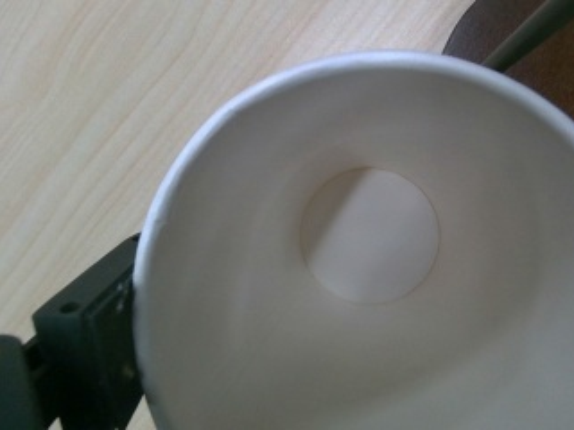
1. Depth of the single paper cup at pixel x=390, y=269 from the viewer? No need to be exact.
Roughly 16 cm
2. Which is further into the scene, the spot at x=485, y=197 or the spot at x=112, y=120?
The spot at x=112, y=120
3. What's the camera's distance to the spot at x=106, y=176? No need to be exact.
Roughly 19 cm
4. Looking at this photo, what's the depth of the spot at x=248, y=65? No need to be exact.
Roughly 18 cm
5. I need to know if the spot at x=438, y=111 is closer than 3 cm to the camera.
No
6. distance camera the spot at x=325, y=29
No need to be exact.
Roughly 17 cm
